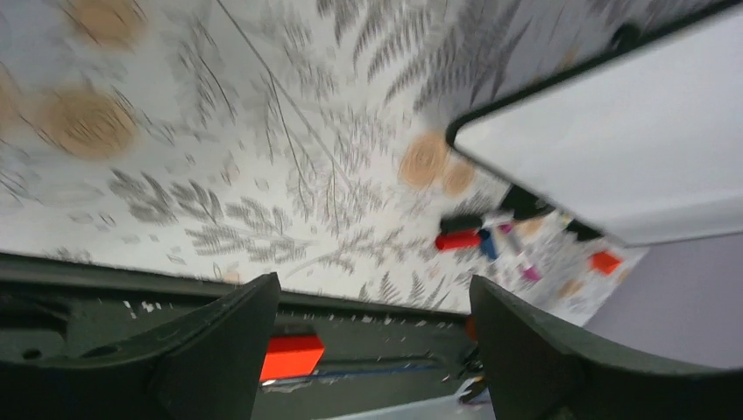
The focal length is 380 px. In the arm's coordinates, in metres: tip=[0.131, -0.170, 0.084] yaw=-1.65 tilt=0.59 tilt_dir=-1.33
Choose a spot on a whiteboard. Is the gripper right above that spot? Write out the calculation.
Whiteboard: at (618, 143)
Where the gripper would land: (291, 170)
Offset right in the picture ≈ 0.172 m
Offset up in the picture ≈ 0.002 m
Picture right, in the arm's axes = (cos(yaw), sin(yaw)) = (cos(-1.65), sin(-1.65)) = (-0.079, -0.997)
Picture up, in the arm's axes = (-sin(yaw), cos(yaw)) = (0.997, -0.079)
Move = offset right · picture right + offset up · picture up = 0.172 · (-0.079, -0.997) + 0.002 · (0.997, -0.079) = (-0.012, -0.172) m
Goal = tip + move = (0.131, -0.170) + (-0.012, -0.172) = (0.119, -0.342) m
Distance to move = √((-0.012)² + (-0.172)²) = 0.172 m
Lined up (within 0.02 m)? 0.172 ≥ 0.02, so no
